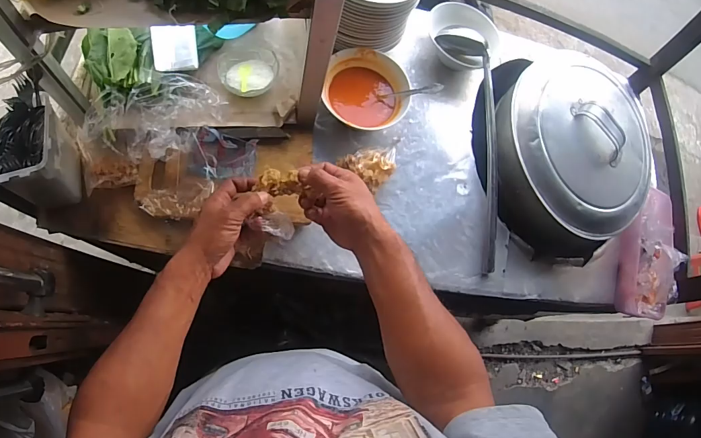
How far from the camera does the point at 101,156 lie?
1.908 feet

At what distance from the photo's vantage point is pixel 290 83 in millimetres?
649

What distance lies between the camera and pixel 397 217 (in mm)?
672

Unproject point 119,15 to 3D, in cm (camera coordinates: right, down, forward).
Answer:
(-23.9, -22.2, 35.4)

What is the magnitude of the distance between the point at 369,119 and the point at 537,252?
0.383m

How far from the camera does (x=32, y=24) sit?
1.109ft

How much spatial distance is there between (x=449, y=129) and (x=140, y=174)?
1.769ft

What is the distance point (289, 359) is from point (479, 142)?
1.567ft

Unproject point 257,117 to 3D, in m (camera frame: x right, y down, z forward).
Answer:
(-0.147, -0.163, 0.638)

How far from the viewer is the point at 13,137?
40.2 centimetres

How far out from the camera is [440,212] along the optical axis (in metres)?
0.683

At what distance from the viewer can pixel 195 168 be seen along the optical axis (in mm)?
599

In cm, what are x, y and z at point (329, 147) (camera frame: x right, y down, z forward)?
(-3.4, -11.9, 69.4)

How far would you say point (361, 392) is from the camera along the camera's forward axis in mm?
445

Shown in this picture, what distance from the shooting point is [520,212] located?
26.49 inches

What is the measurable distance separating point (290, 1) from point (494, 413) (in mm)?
446

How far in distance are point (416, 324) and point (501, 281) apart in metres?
0.309

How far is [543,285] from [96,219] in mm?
778
